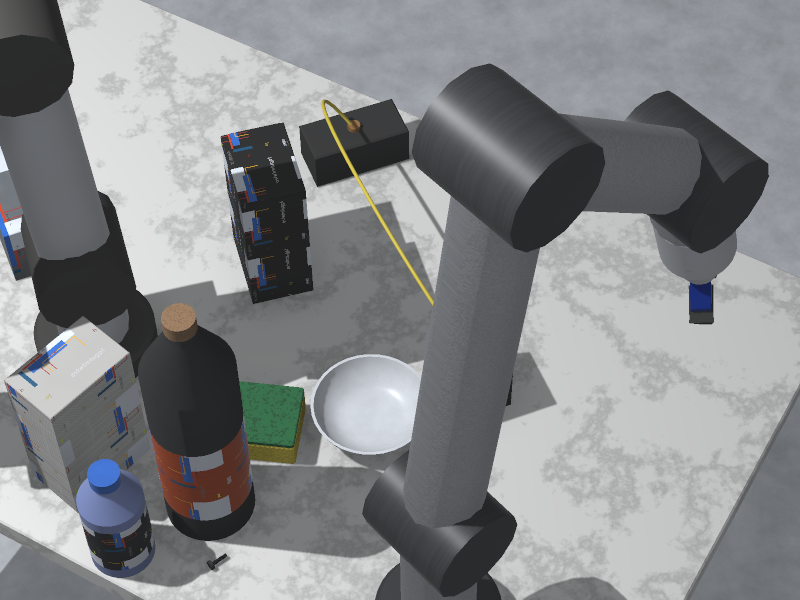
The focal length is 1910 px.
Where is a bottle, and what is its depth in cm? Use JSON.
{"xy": [115, 520], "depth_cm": 175.7}
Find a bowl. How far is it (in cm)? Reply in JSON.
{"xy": [367, 404], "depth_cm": 194.9}
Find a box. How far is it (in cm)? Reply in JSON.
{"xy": [268, 212], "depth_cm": 191.6}
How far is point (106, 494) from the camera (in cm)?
174.7
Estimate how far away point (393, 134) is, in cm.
210.4
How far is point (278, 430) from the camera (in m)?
1.892
